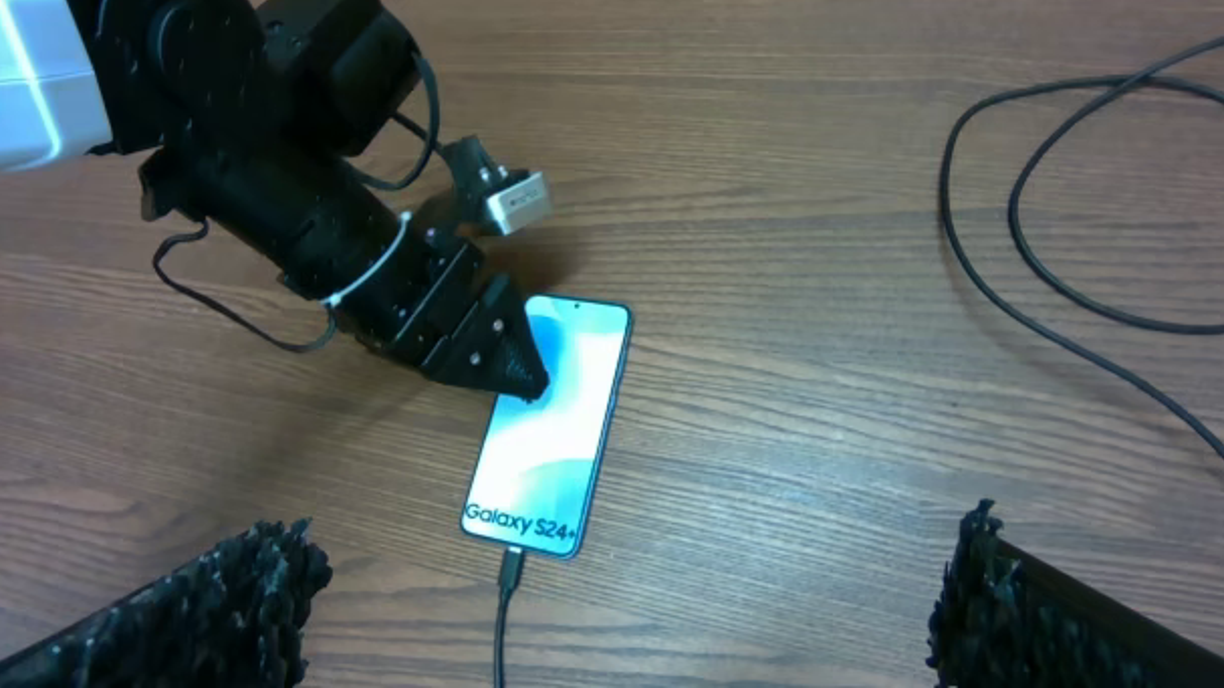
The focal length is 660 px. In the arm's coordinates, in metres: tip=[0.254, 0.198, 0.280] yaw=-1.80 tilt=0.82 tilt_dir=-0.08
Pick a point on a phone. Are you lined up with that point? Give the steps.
Phone: at (547, 432)
Spot straight below the gripper: (715, 577)
Offset right in the picture ≈ -0.099 m
Offset up in the picture ≈ 0.082 m
Picture right, in the arm's axes = (cos(yaw), sin(yaw)) = (cos(-1.80), sin(-1.80)) = (-0.227, -0.974)
Picture up, in the arm's axes = (-sin(yaw), cos(yaw)) = (0.974, -0.227)
Move = offset right × picture right + offset up × picture up = -0.099 × (-0.227, -0.974) + 0.082 × (0.974, -0.227) = (0.102, 0.078) m
Target = tip + move = (0.254, 0.198) + (0.102, 0.078) = (0.356, 0.276) m
Length of the move = √(0.102² + 0.078²) = 0.128 m
Lined up (within 0.02 m)? 0.128 ≥ 0.02, so no
